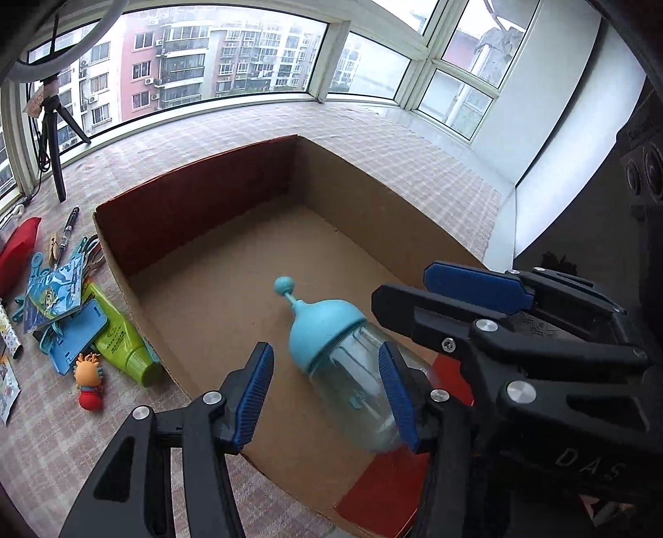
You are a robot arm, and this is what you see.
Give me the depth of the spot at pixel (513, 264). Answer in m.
0.489 m
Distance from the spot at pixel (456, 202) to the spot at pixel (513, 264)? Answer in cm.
20.6 cm
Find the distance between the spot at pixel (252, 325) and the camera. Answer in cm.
21.8 cm
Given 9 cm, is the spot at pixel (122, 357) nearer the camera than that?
Nope
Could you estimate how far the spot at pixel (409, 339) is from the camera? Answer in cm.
25.3 cm
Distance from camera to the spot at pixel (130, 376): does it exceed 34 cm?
Nope
